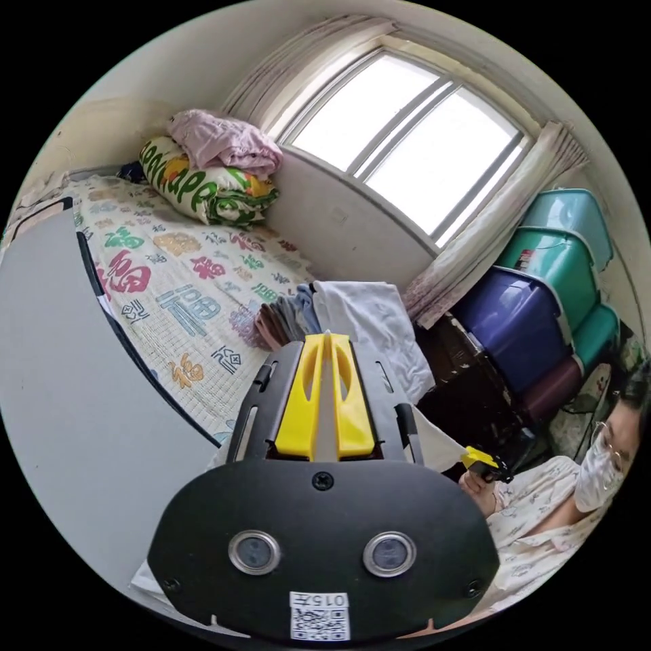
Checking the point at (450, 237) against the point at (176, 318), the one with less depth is the point at (176, 318).
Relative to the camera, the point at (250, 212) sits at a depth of 142 centimetres.
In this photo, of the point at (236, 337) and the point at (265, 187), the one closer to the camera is the point at (236, 337).
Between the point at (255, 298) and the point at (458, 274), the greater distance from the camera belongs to the point at (458, 274).
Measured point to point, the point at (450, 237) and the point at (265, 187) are 176 centimetres apart.
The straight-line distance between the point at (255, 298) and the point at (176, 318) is 43 centimetres.
